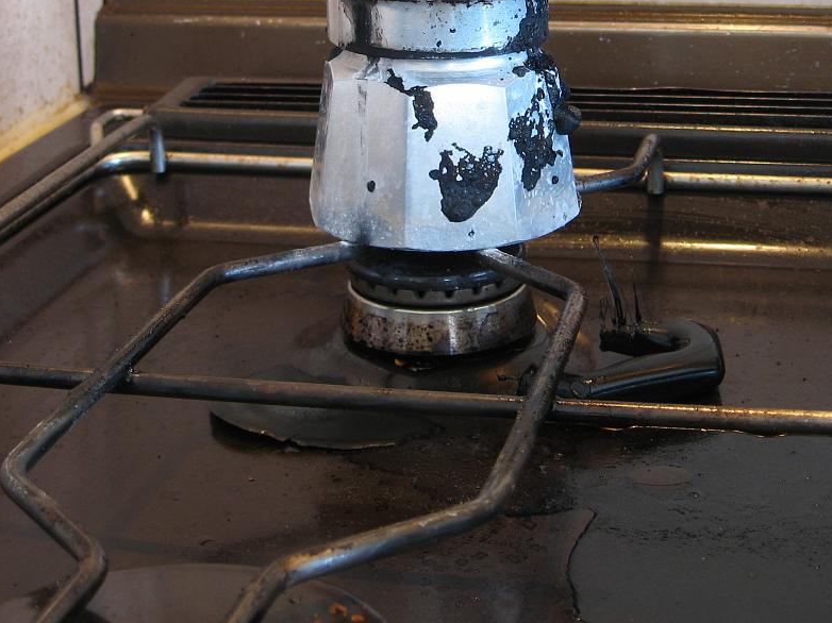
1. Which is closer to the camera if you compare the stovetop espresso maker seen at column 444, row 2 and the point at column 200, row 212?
the stovetop espresso maker seen at column 444, row 2
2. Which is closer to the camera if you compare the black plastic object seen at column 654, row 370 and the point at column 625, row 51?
the black plastic object seen at column 654, row 370
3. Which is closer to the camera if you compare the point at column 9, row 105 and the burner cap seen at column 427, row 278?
the burner cap seen at column 427, row 278
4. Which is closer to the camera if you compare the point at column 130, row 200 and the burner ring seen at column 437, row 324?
the burner ring seen at column 437, row 324
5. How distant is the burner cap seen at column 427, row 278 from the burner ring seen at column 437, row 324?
About 1.6 cm, straight-line.
